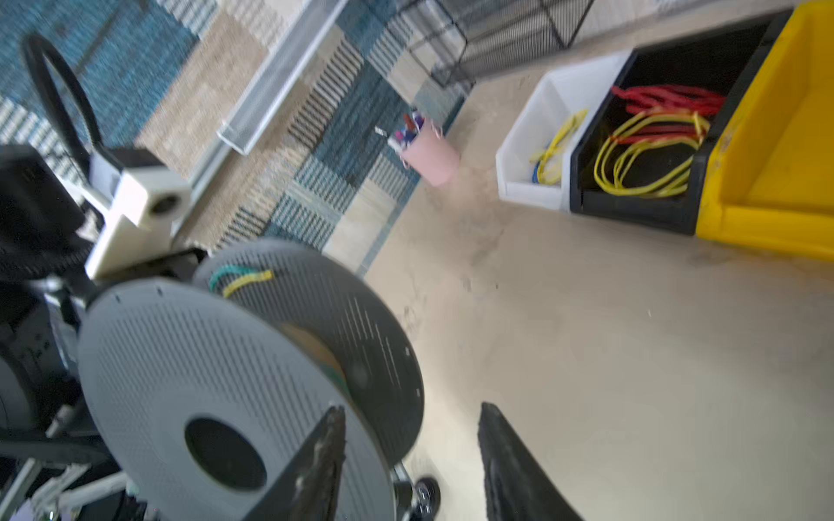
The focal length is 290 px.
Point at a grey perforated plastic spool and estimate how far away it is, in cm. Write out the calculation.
Pixel: (314, 295)
Endpoints: (236, 244), (422, 415)
Size in pixels = √((422 − 236)² + (415 − 244)²) = 253 px
Physical size ≈ 16.3 cm
Distance = focal length × physical size / size in pixels = 290 × 16.3 / 253 = 18.7 cm
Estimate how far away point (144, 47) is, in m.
0.514
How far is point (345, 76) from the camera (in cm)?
68.3
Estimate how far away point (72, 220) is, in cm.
23.2
